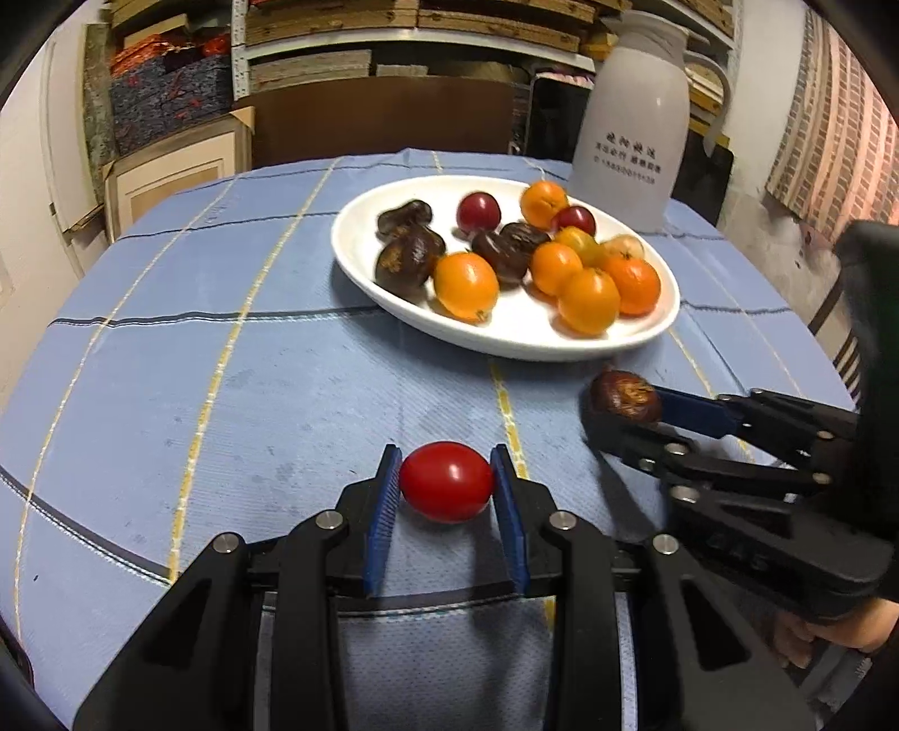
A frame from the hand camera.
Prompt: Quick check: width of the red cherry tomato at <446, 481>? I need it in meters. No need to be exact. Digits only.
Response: 0.03

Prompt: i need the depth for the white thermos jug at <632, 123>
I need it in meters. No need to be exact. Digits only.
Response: 0.27

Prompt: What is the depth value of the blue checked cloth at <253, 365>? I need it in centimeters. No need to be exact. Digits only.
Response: 17

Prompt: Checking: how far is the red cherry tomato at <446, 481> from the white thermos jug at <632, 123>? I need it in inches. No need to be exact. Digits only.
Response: 16

